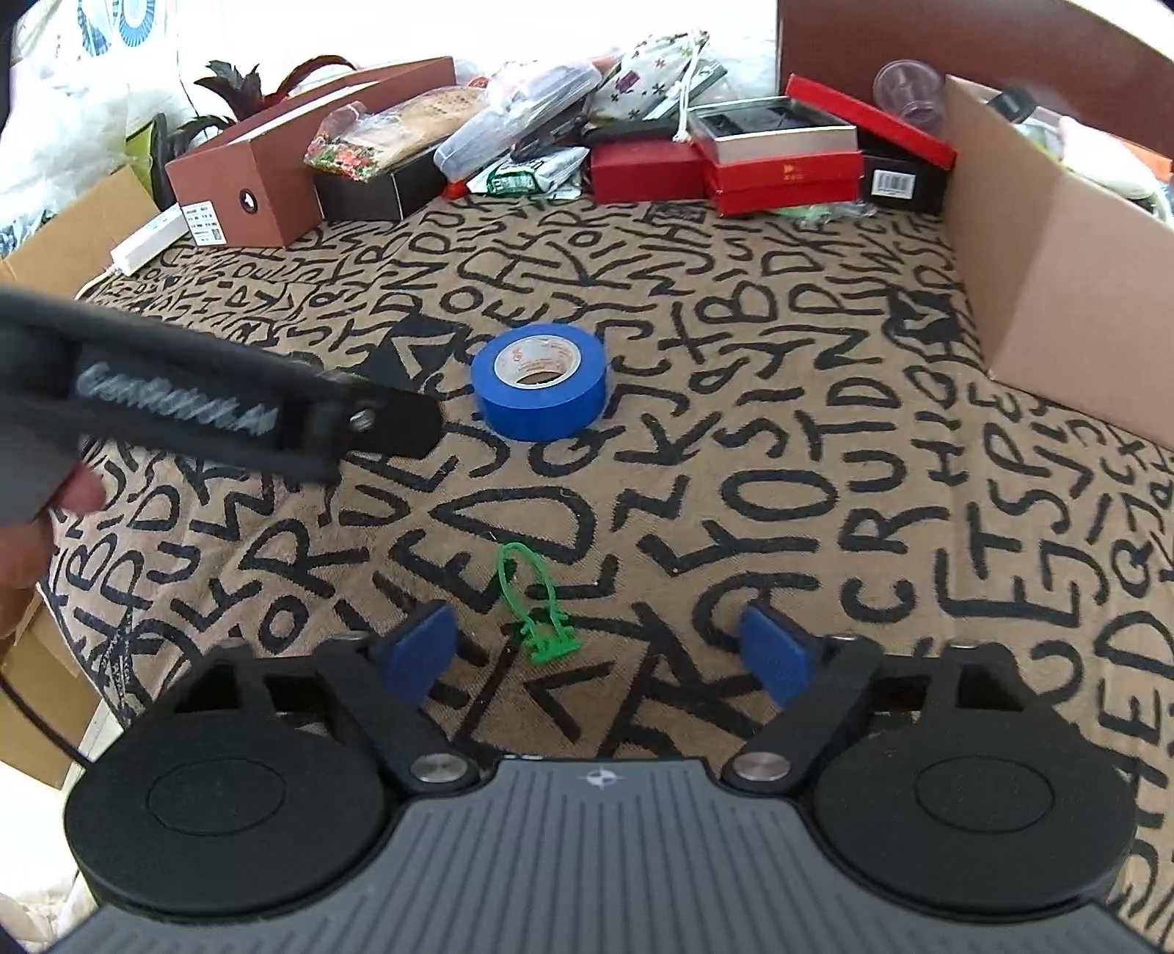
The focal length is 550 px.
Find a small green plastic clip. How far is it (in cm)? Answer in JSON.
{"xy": [534, 610], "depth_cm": 16.7}
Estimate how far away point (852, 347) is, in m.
0.244
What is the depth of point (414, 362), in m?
0.257
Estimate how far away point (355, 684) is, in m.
0.073
